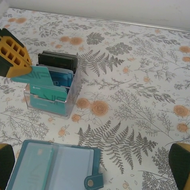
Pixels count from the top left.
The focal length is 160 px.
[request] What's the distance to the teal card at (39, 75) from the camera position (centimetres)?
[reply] 28.1 cm
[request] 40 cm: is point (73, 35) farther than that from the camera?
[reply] Yes
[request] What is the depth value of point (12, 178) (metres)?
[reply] 0.278 m
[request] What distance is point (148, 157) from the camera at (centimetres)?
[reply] 29.3 cm
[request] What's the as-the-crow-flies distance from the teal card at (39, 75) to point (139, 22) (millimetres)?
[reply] 462 mm
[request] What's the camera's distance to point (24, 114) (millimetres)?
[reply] 358 mm
